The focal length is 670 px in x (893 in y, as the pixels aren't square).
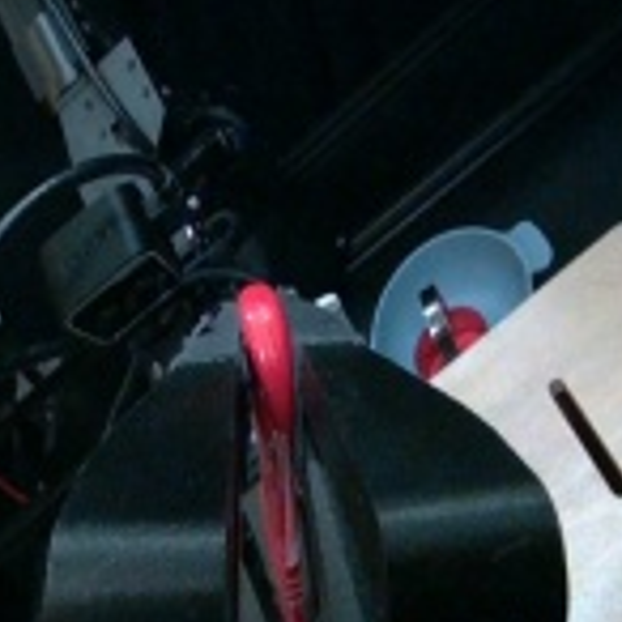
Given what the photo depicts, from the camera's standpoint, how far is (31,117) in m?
0.687

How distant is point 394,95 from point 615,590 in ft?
1.694

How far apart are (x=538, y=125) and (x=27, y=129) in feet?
1.702

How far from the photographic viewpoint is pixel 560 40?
65.8 centimetres

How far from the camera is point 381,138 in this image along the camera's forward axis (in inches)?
28.95

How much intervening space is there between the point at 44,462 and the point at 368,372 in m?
0.791

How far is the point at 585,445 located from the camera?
1.173 feet

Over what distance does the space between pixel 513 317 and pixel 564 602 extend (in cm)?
34.7

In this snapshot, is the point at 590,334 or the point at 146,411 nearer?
the point at 146,411

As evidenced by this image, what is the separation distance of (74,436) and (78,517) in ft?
2.530

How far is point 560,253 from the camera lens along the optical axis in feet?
1.819

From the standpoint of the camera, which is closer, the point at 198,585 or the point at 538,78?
the point at 198,585

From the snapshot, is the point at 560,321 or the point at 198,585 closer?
the point at 198,585

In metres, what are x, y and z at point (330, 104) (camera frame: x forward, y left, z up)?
(0.787, -0.021, 0.183)

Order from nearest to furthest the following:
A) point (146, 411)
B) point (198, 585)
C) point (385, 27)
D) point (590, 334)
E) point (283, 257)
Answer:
point (198, 585) → point (146, 411) → point (590, 334) → point (283, 257) → point (385, 27)

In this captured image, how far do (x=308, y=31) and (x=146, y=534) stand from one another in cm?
71.3

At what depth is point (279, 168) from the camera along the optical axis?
79.0cm

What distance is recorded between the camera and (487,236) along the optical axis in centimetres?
53.0

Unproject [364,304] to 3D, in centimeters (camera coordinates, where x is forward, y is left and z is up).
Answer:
(63.4, -4.8, 0.5)

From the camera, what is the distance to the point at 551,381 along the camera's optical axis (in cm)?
37.9

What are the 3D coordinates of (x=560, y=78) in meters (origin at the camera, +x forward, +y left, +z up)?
(0.626, -0.224, 0.159)

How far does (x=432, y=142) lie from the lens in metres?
0.688

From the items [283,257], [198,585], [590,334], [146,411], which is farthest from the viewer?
[283,257]
